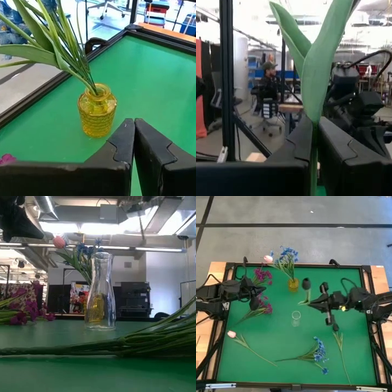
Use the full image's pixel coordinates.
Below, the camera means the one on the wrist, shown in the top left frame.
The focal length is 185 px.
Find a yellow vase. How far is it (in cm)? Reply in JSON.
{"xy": [97, 111], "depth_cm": 31.9}
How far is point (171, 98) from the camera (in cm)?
47.2
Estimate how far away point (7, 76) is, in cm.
181.9
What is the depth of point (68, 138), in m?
0.363
